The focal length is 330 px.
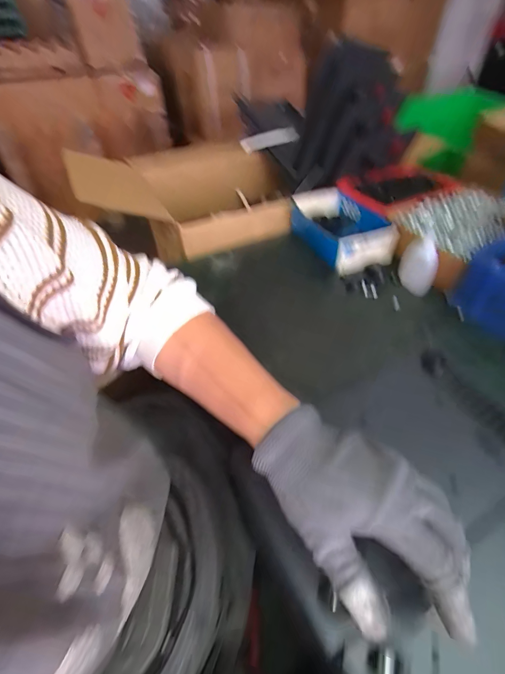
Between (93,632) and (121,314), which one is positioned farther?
(121,314)

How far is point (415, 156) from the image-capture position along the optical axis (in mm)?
704

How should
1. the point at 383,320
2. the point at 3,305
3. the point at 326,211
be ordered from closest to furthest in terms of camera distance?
the point at 3,305 < the point at 383,320 < the point at 326,211

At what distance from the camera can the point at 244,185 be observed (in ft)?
2.573

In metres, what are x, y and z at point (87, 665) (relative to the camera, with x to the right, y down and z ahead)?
(-0.089, 0.179, 0.181)

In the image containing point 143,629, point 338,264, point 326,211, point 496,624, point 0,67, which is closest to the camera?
point 496,624

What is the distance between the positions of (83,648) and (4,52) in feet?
9.301

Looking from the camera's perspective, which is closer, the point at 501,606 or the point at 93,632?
the point at 93,632

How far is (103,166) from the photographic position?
670 millimetres

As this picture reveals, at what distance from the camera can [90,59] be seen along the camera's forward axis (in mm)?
1928

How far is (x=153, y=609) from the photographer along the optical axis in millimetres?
260

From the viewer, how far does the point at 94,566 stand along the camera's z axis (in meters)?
0.198

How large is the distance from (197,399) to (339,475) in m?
0.140

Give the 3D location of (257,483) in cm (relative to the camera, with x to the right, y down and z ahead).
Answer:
(0.5, 12.7, 28.4)

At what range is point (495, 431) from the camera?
1.005ft

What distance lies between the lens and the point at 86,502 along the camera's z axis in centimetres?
20.5

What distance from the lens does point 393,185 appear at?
61.8 cm

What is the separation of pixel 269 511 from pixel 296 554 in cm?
3.6

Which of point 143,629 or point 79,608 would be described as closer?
point 79,608

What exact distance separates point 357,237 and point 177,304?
0.304 metres

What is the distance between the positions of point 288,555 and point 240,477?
71mm

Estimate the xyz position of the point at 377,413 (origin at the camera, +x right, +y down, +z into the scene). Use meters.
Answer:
(0.120, 0.072, 0.309)

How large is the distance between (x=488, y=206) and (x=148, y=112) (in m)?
1.930
